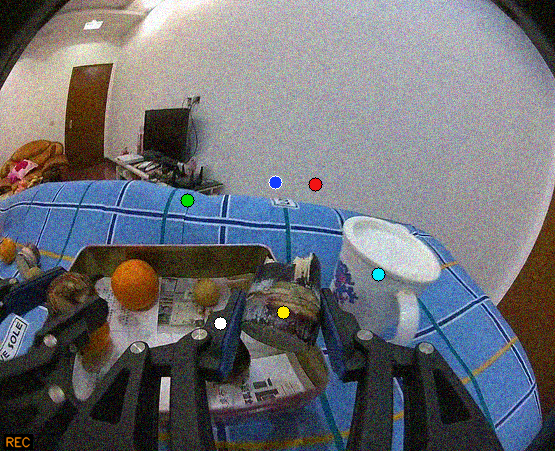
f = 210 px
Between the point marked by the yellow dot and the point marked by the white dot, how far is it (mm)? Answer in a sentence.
That's roughly 28mm.
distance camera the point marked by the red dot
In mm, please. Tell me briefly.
Close to 1146mm.
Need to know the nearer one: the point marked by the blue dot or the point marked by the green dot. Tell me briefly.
Looks like the point marked by the green dot.
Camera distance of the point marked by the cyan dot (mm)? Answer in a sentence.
Its depth is about 140mm.
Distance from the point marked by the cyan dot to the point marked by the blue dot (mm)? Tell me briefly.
approx 1200mm
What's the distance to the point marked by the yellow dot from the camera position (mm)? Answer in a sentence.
It's about 90mm away.
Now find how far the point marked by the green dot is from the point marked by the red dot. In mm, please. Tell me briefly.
About 983mm apart.
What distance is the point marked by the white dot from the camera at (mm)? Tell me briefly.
Estimated at 86mm.
